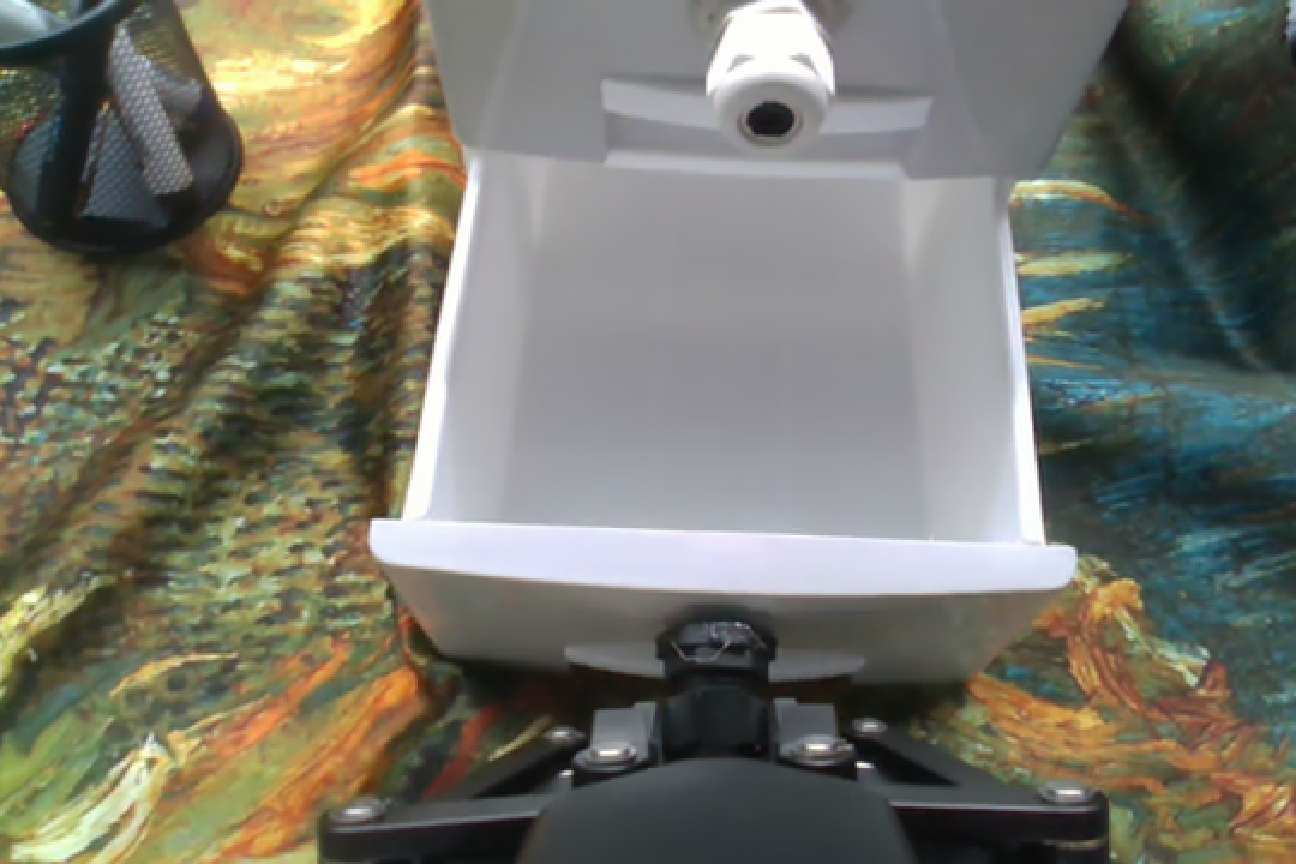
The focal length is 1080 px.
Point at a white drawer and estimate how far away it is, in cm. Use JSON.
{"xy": [726, 361], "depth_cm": 37.3}
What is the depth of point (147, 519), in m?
0.318
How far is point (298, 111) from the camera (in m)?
0.402
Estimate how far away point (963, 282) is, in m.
0.339
